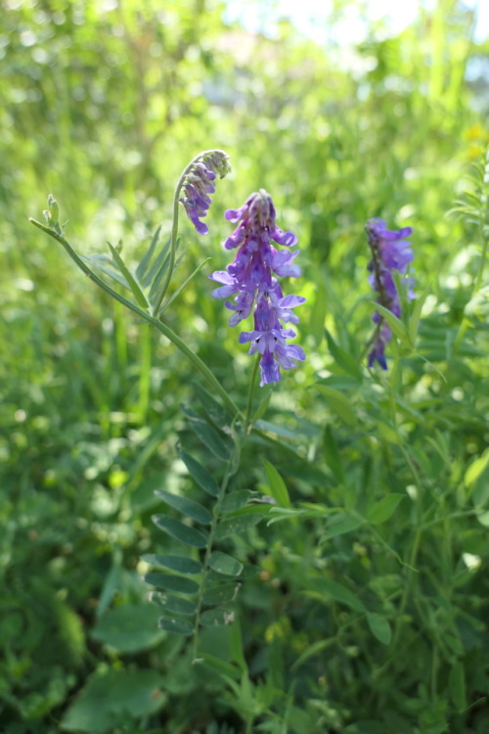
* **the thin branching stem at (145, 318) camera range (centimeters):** 29.9
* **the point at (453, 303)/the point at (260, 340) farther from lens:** point at (453, 303)
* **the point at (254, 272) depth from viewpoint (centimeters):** 29.0
